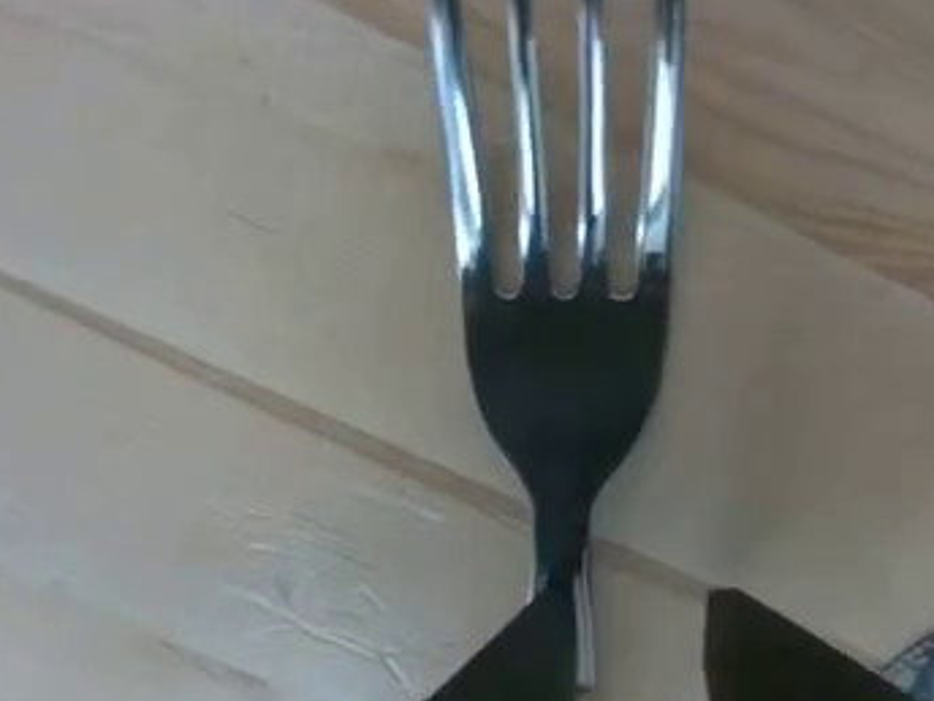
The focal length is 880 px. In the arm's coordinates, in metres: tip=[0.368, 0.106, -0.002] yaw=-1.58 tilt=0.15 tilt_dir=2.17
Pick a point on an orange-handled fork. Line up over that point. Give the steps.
Orange-handled fork: pixel (568, 384)
Going straight down, the gripper lands at: (642, 604)
Error right in the image ≈ -0.009 m
Error up in the image ≈ 0.029 m
Image right, in the arm's axes = (cos(yaw), sin(yaw)) = (cos(-1.58), sin(-1.58)) = (-0.009, -1.000)
Image up, in the arm's axes = (-sin(yaw), cos(yaw)) = (1.000, -0.009)
Move = error right * image right + error up * image up = -0.009 * (-0.009, -1.000) + 0.029 * (1.000, -0.009) = (0.029, 0.009) m
New position = tip + move = (0.368, 0.106) + (0.029, 0.009) = (0.397, 0.115) m
Length of the move = sqrt(0.029^2 + 0.009^2) = 0.030 m
Lined up to begin with (within 0.02 m)? 0.030 >= 0.02, so no
